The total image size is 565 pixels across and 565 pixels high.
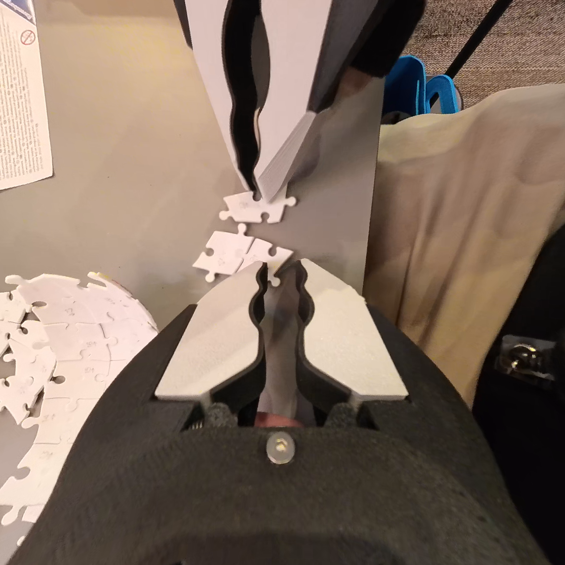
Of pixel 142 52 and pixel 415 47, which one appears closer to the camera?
pixel 142 52

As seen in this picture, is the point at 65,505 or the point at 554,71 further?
the point at 554,71

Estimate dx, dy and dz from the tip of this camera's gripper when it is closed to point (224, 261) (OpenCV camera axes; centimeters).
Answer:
(-3.7, -0.3, 0.7)

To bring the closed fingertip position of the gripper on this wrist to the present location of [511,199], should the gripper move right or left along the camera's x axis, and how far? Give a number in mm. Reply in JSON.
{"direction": "right", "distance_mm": 128}

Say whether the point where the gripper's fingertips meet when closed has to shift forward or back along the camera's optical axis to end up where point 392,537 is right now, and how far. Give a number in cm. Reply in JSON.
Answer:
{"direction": "back", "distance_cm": 10.5}

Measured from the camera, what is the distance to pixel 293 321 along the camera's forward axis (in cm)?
14.4

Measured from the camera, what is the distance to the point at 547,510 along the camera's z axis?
0.304ft

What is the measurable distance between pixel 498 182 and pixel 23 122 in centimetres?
32.6

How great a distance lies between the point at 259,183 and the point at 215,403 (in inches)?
4.13

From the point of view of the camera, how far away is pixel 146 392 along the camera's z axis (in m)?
0.063

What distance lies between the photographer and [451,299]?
5.39 inches

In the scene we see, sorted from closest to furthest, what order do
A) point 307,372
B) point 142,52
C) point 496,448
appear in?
point 307,372 → point 496,448 → point 142,52

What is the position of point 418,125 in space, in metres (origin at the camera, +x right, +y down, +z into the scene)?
(0.104, -0.121, 0.182)

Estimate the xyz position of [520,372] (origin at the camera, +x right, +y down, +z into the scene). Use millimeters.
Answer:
(81, 31, 81)

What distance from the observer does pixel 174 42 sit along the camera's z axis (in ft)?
0.535

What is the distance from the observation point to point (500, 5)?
491mm

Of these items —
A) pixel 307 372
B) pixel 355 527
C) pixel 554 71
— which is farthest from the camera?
pixel 554 71

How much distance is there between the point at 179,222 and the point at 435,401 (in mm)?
161

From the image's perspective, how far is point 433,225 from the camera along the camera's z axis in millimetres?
154

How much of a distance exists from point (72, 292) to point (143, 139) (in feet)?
0.364

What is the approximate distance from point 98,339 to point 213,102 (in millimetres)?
151

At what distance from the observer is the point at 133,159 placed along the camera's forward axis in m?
0.164

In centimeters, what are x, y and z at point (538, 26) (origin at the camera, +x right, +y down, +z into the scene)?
(82.7, -82.6, 76.5)

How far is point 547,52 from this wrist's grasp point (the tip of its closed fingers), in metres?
1.271

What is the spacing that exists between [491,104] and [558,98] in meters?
0.031

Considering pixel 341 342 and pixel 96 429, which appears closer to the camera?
pixel 96 429

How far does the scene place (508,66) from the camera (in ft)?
2.533
